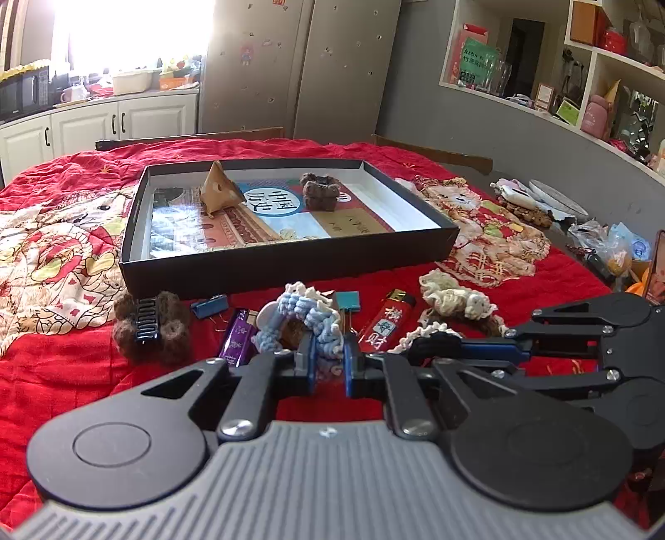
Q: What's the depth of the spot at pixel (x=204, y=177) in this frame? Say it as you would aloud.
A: Thirty-seven centimetres.
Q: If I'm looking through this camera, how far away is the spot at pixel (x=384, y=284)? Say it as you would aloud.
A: Twenty-eight centimetres.
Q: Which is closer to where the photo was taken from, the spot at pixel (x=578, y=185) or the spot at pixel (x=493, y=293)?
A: The spot at pixel (x=493, y=293).
